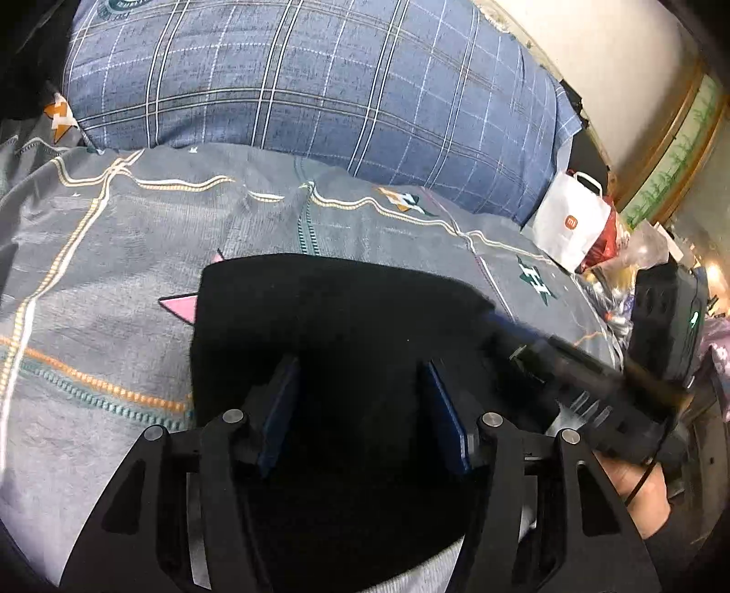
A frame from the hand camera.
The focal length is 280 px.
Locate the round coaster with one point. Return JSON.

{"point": null}

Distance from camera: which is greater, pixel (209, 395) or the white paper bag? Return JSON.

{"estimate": "white paper bag"}

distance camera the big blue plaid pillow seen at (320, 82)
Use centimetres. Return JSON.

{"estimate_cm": 30.1}

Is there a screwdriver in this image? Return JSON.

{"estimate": false}

